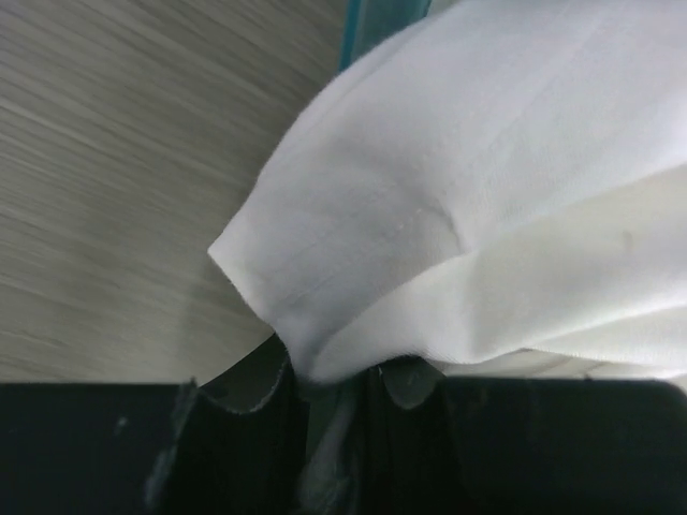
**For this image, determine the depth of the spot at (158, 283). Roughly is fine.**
16 cm or so.

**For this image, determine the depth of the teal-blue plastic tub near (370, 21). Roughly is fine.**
13 cm or so.

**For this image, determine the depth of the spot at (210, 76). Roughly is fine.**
13 cm or so.

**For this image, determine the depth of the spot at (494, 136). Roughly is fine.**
9 cm or so.

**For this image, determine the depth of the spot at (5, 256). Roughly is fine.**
15 cm or so.

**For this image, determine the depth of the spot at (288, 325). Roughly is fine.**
10 cm or so.

